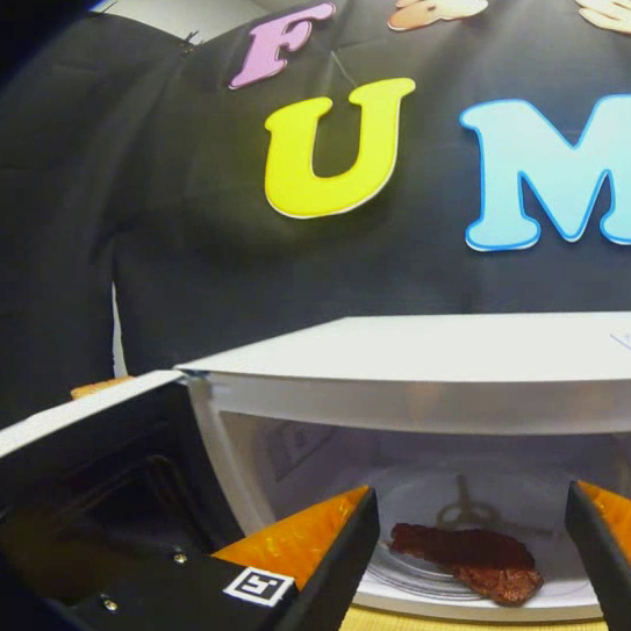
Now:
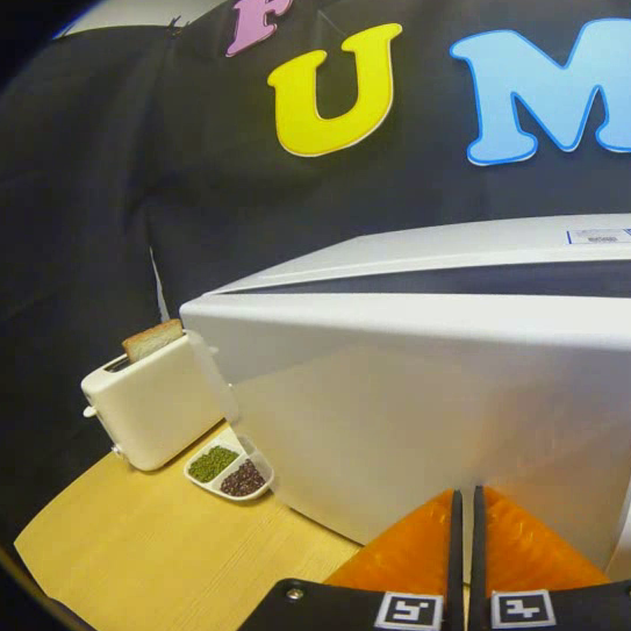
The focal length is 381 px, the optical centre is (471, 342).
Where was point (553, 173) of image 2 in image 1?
[553, 263]
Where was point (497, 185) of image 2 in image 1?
[494, 272]
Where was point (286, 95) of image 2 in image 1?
[282, 144]
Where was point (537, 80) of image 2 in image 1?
[546, 160]
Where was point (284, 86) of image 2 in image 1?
[281, 133]
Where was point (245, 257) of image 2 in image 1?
[216, 319]
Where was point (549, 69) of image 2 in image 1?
[559, 148]
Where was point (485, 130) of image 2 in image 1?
[487, 211]
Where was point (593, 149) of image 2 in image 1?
[596, 239]
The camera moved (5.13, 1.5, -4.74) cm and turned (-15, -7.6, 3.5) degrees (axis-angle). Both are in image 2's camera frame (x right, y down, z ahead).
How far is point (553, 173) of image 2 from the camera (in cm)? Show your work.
Same point in image 1: (553, 263)
Lens distortion: too large to triangulate
Depth ~ 51.2 cm
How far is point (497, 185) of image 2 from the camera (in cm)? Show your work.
Same point in image 1: (494, 272)
Lens distortion: too large to triangulate
Depth ~ 54.8 cm
